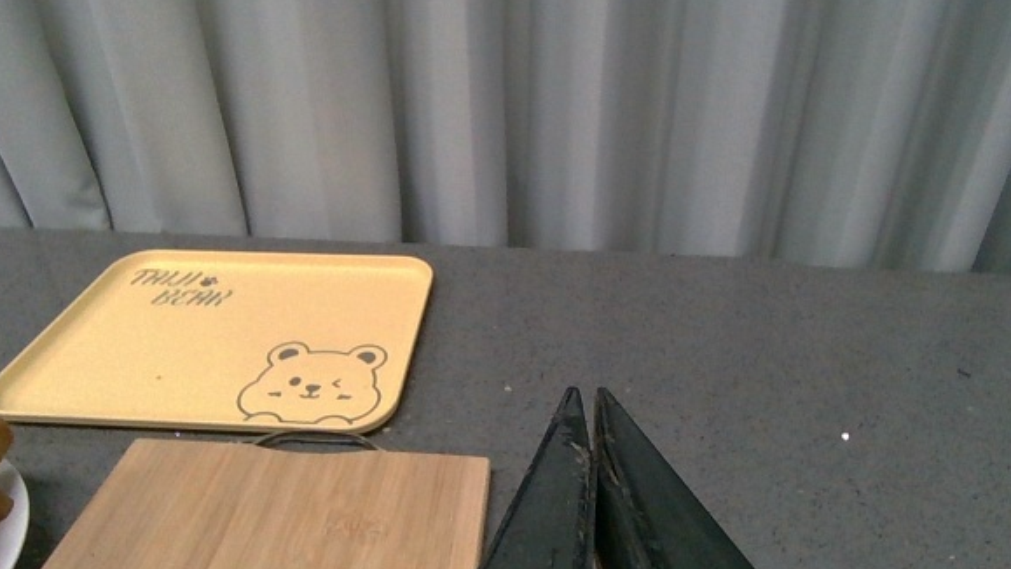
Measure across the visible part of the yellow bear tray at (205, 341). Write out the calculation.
True span ~ 31.0 cm
Edge pixels: (37, 336), (412, 346)
Span in the image = sqrt((412 - 37)**2 + (346 - 336)**2) = 375 px
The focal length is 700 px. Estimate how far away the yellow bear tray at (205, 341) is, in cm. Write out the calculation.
Depth = focal length * true span / span in the image = 700 * 31.0 / 375 = 57.9 cm
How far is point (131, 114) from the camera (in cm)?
64.0
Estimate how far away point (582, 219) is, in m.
0.710
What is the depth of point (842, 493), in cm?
44.0
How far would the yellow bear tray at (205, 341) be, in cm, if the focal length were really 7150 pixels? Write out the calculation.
Depth = focal length * true span / span in the image = 7150 * 31.0 / 375 = 591.1 cm
